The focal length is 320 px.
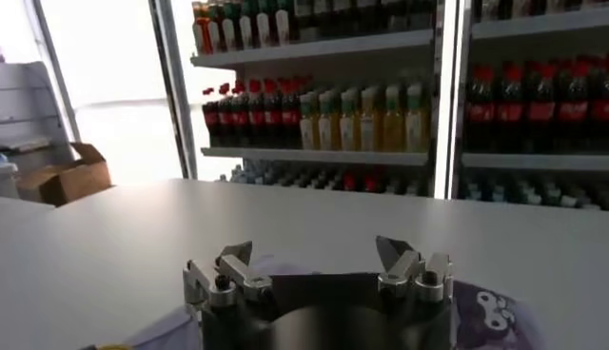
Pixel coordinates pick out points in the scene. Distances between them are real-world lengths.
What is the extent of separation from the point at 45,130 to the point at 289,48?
8.284 ft

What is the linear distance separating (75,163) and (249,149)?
218.9cm

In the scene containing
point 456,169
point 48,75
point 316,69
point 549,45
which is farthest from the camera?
point 48,75

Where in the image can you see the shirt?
(481, 314)

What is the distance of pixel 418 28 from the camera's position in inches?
37.13

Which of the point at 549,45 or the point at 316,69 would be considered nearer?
the point at 549,45

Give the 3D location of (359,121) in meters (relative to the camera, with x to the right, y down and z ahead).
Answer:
(0.172, -0.192, 1.059)

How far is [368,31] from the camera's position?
997 millimetres

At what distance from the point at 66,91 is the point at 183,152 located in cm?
199.5

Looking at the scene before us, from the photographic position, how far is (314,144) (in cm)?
113.1

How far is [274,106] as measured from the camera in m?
1.15

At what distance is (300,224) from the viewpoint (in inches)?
17.98

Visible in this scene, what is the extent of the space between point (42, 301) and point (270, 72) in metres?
1.29

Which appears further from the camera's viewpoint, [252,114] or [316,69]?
[316,69]

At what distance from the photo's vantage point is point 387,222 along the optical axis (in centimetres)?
44.0

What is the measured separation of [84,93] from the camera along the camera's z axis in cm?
245.9

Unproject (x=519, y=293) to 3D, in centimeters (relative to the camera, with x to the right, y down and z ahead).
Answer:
(19.8, 10.8, 29.4)

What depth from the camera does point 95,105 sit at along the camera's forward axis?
2.45m
